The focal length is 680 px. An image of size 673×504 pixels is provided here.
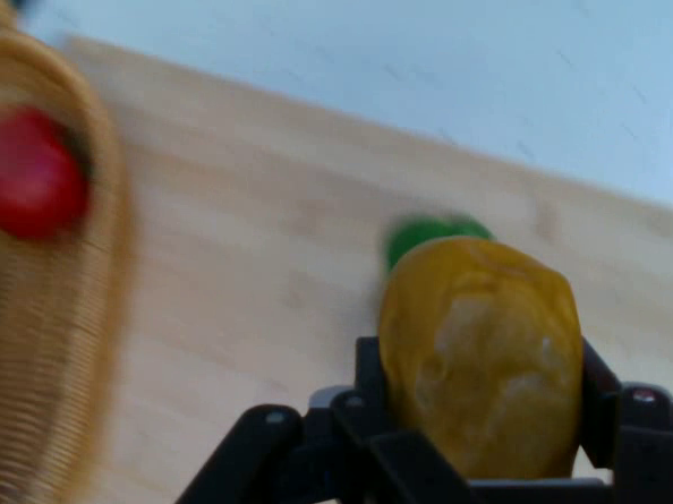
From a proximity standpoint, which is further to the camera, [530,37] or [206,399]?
[530,37]

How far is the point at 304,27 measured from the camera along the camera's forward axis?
0.488 m

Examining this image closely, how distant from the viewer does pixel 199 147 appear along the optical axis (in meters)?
0.450

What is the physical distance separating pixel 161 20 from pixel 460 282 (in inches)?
16.72

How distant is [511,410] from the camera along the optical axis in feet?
0.474

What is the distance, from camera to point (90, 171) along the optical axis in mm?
416

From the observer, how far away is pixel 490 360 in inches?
5.80

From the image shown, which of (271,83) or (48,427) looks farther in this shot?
(271,83)

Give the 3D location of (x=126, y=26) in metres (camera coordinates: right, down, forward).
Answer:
(-0.155, -0.166, 0.511)

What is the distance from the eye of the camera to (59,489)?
345 millimetres

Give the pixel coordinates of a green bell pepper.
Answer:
(434, 235)

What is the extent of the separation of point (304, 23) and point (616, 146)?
229 millimetres

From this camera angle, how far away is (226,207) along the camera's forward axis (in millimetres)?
428

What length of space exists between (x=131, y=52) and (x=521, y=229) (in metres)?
0.302

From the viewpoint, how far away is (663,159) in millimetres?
406

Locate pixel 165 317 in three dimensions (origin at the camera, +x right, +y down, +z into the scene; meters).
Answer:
(-0.099, 0.038, 0.402)

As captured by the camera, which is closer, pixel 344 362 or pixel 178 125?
pixel 344 362

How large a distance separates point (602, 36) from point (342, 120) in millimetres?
178
